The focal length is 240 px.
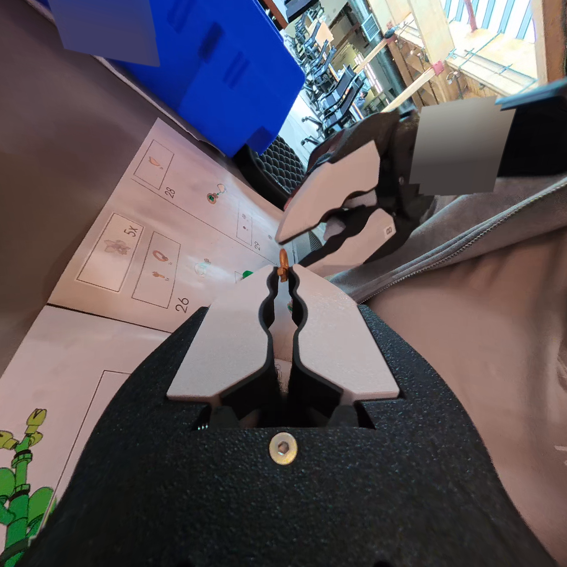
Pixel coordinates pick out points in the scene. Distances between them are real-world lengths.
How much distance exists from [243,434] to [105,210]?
14.9cm

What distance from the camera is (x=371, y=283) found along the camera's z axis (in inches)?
10.43

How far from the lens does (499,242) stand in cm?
19.9

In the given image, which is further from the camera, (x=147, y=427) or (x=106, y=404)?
(x=106, y=404)

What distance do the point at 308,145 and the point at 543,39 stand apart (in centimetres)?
303.5

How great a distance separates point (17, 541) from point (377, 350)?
0.400 ft

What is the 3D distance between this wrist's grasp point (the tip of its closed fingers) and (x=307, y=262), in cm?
1.7

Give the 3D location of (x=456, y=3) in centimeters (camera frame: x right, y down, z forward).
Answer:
(328.8, -532.0, 452.3)

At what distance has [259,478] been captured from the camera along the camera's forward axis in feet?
0.149

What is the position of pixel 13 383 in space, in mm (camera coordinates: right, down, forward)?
(-95, 35, 84)

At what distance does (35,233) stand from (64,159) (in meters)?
0.055

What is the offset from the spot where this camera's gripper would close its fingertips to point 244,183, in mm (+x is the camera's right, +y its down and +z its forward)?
(-45, -105, 129)

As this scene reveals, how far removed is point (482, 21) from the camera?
14.504 feet

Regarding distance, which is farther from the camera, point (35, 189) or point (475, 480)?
point (35, 189)

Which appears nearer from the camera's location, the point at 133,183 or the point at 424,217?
the point at 133,183

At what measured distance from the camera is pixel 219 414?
0.194ft

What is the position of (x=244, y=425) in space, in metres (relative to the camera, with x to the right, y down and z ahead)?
(-0.022, 0.081, 0.136)

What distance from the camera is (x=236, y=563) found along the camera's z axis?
37 mm

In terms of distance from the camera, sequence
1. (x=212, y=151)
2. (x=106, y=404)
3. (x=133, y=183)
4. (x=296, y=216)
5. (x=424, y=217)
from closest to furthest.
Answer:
(x=106, y=404) < (x=296, y=216) < (x=133, y=183) < (x=212, y=151) < (x=424, y=217)

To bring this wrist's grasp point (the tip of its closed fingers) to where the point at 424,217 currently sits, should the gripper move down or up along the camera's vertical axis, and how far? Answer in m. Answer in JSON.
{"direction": "up", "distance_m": 0.069}

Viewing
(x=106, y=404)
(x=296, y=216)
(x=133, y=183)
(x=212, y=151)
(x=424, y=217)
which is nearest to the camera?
(x=106, y=404)

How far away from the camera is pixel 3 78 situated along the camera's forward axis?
5.13 inches

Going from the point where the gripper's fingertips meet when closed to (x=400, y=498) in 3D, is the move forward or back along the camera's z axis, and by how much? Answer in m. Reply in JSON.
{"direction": "back", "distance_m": 0.101}

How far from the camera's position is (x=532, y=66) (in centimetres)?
371.5

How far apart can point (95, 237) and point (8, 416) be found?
0.276ft

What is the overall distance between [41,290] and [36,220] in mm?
36

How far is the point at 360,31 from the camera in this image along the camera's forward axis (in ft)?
16.288
